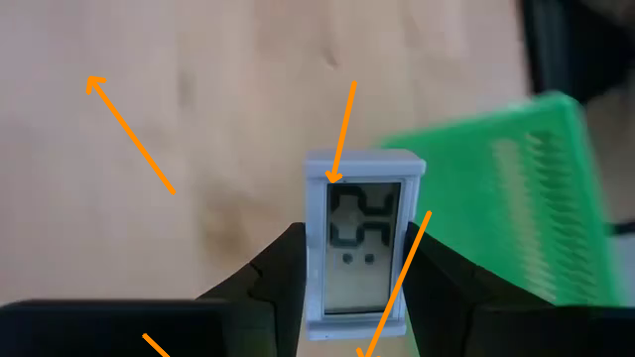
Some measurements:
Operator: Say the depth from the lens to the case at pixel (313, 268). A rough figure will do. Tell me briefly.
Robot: I'd estimate 10 cm.
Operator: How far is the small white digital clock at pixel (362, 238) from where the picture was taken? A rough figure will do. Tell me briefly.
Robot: The depth is 10 cm.
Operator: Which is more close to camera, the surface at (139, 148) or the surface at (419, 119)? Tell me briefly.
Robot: The surface at (139, 148) is nearer.
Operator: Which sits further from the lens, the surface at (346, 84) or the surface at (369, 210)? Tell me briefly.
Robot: The surface at (346, 84), it's more distant.
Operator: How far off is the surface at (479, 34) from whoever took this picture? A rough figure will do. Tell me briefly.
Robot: Estimated at 23 cm.
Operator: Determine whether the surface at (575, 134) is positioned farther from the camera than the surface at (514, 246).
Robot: no
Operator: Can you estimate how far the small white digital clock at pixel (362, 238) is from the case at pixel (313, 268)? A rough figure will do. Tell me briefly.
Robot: Around 2 cm.
